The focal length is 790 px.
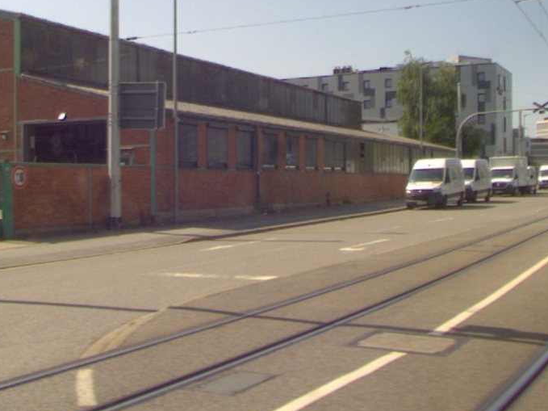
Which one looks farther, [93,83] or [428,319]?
[93,83]

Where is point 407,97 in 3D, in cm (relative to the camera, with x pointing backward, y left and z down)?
(-7475, -1218, -967)

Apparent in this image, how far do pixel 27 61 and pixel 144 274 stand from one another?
18.5 meters

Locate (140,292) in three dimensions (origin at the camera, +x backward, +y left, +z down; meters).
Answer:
(-11.66, 1.99, 1.25)

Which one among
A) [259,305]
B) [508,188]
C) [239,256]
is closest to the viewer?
[259,305]

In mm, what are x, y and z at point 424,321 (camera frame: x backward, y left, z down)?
(-8663, -1568, 1178)

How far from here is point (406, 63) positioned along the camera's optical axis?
75911mm

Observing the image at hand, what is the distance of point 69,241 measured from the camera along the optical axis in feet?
69.4

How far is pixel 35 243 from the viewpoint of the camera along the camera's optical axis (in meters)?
20.3

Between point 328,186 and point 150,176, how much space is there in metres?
16.8

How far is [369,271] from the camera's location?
1333 centimetres

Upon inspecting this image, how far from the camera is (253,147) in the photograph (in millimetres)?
34322

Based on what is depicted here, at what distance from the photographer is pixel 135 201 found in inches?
1038

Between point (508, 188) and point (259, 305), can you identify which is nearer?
point (259, 305)

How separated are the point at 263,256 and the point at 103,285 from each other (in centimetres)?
580

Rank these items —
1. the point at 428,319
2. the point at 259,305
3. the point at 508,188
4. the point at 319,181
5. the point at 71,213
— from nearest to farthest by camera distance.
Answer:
the point at 428,319, the point at 259,305, the point at 71,213, the point at 319,181, the point at 508,188

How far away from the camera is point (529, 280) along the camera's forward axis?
40.0 feet

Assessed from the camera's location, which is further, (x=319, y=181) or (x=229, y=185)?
(x=319, y=181)

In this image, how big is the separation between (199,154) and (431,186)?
15724 mm

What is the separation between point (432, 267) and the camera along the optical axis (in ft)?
46.4

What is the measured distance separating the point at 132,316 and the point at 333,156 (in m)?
34.3

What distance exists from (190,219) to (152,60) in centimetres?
1160

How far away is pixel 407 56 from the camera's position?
76241 millimetres
